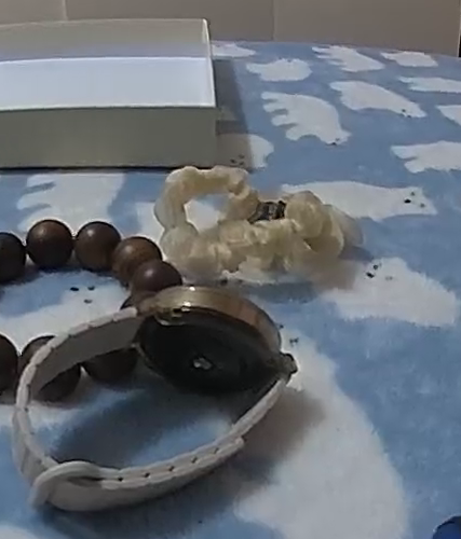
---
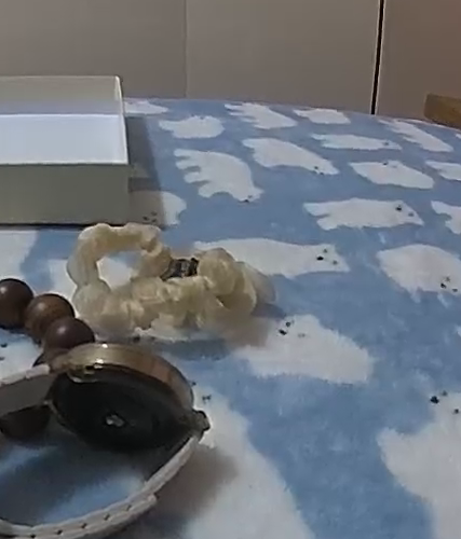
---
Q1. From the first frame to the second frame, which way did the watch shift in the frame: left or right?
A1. left

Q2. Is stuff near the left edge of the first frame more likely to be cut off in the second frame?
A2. yes

